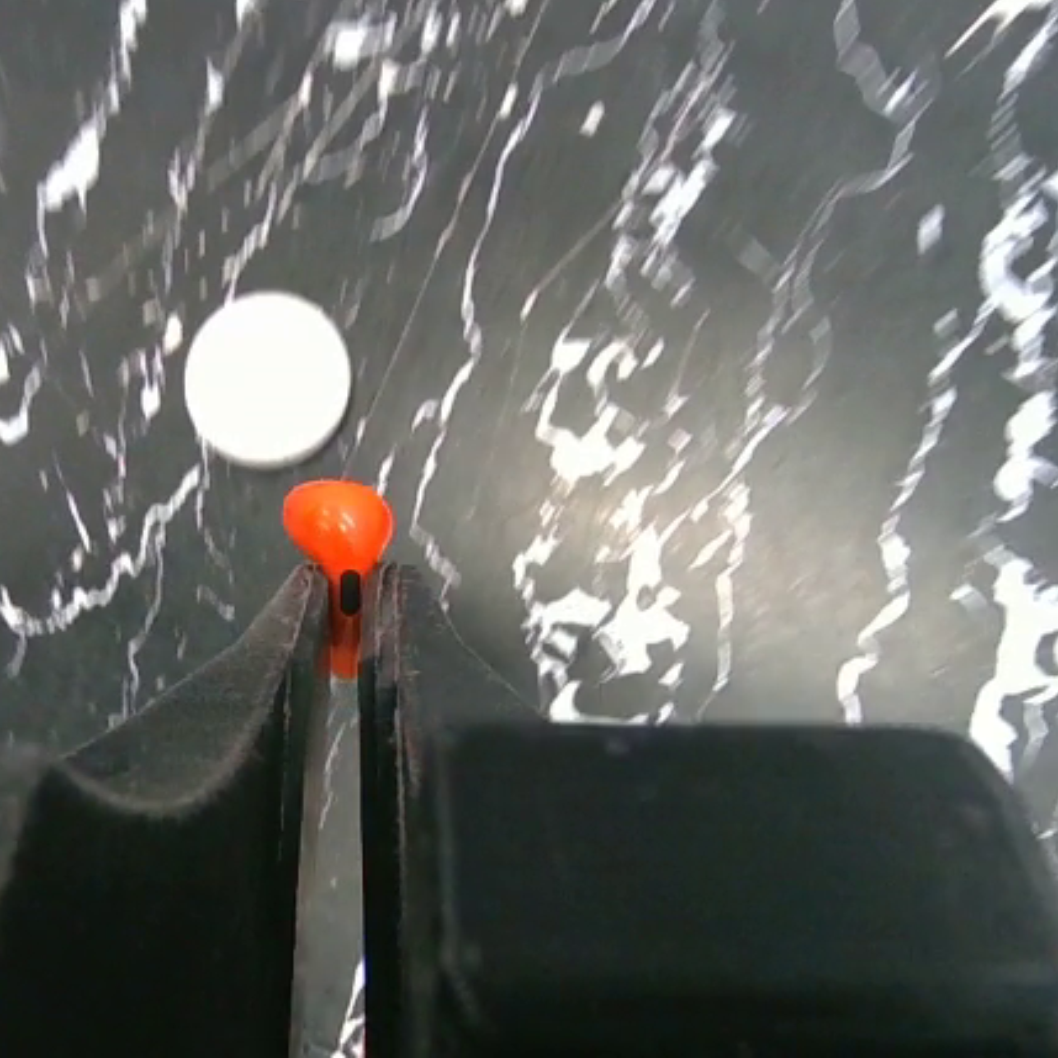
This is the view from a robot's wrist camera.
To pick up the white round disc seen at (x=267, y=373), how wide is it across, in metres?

about 0.049 metres

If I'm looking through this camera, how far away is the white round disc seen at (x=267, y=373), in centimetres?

about 28.6 centimetres

